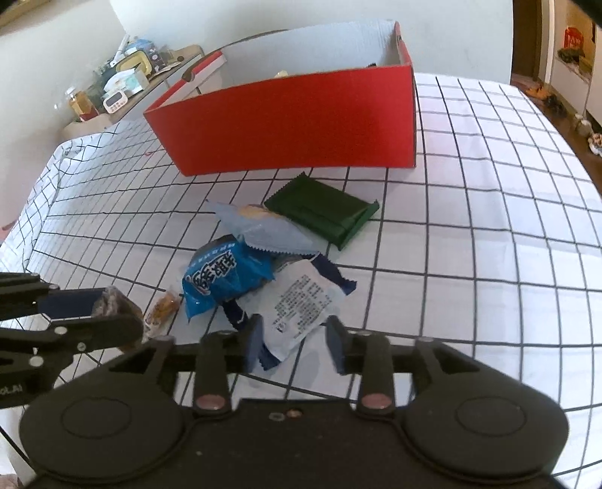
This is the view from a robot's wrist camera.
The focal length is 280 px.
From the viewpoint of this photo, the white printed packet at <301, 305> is 18.2 cm away.
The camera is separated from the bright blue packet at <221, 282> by 18.3 cm.
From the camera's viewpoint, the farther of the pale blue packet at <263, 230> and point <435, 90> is point <435, 90>.
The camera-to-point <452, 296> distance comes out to 17.1 cm.
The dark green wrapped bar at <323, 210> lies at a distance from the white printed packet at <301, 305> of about 8.5 cm.
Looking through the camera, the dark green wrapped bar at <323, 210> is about 22.7 cm away.
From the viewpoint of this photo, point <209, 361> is 7.5 cm away.
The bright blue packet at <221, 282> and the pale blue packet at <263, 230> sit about 4.5 cm from each other.
